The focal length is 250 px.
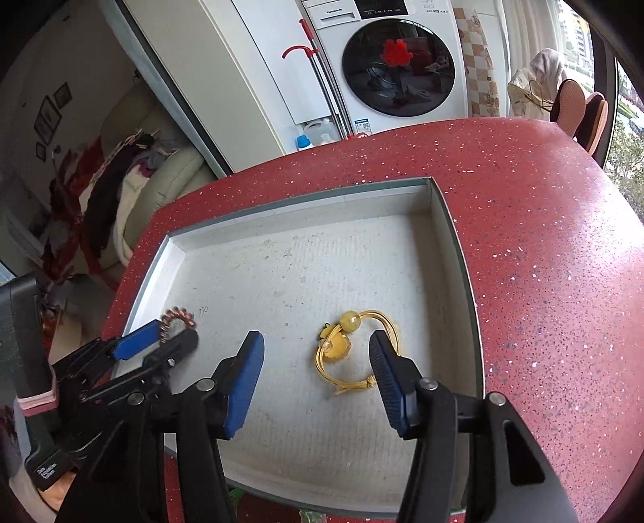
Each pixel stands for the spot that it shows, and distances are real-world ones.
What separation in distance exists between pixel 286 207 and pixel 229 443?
0.634 ft

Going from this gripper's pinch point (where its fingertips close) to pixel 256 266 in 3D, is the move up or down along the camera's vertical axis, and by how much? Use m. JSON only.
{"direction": "up", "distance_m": 0.044}

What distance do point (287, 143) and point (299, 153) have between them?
0.759 m

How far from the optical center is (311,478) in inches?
4.35

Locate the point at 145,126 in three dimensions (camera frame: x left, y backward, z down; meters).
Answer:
(0.944, -0.946, -0.828)

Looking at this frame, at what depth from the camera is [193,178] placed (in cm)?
90.1

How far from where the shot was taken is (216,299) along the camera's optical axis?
21.3 centimetres

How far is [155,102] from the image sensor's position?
89.2 centimetres

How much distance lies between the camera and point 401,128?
28.0 centimetres

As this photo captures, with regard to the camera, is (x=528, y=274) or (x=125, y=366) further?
(x=125, y=366)

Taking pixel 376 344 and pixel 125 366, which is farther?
pixel 125 366

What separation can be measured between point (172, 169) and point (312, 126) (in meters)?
0.701

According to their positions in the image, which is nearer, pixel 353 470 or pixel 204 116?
pixel 353 470

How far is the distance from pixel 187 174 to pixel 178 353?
918 mm

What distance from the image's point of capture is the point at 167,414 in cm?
6.3

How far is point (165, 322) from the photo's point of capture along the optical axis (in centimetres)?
18.7

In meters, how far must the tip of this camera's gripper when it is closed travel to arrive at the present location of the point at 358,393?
0.041

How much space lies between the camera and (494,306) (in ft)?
0.429

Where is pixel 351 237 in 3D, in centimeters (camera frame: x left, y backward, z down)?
(-3.0, -19.9, -3.1)

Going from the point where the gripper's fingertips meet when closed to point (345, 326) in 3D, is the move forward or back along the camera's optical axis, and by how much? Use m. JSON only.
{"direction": "forward", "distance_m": 0.019}

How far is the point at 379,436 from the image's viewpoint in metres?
0.114

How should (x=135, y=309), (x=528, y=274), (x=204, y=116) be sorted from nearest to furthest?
(x=528, y=274), (x=135, y=309), (x=204, y=116)

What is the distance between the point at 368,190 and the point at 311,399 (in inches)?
6.09

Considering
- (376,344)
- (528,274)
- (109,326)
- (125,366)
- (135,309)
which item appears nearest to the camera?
(376,344)

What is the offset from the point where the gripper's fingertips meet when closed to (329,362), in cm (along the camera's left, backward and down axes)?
(-0.8, -2.0, 1.9)

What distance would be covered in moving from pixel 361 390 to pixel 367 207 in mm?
138

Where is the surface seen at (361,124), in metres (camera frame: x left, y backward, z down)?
(-0.218, -0.999, -0.708)
